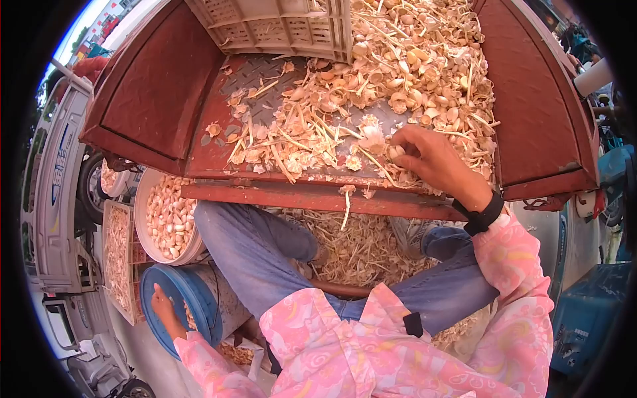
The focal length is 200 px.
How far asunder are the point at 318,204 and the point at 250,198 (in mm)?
111

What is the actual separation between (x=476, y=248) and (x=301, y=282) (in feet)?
1.07

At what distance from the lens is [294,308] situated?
341 mm

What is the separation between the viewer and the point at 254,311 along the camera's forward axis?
0.36 metres

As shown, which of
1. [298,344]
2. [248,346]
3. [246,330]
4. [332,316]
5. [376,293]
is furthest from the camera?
[246,330]

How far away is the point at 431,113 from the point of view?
303 mm

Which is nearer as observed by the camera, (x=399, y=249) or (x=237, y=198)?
(x=237, y=198)

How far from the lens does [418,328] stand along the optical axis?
0.932 ft

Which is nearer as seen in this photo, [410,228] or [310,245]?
[310,245]

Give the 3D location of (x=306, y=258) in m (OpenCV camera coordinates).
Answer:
(-0.064, 0.159, 0.583)

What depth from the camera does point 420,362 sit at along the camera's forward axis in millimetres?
165

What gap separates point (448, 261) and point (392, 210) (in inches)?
6.44

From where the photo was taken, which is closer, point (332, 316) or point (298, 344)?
point (298, 344)

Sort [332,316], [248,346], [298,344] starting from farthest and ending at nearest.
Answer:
[248,346] → [332,316] → [298,344]

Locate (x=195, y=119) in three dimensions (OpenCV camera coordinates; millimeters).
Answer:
(-259, -167, 310)

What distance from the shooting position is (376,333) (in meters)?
0.26

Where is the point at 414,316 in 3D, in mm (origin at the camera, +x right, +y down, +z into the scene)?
(158, 205, 308)

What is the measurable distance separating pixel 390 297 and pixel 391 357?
163 millimetres

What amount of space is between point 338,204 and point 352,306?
20.5 centimetres

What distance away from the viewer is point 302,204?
0.32 meters

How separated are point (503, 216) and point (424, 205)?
0.479ft

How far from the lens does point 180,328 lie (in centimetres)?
27.4

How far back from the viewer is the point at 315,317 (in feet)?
1.06
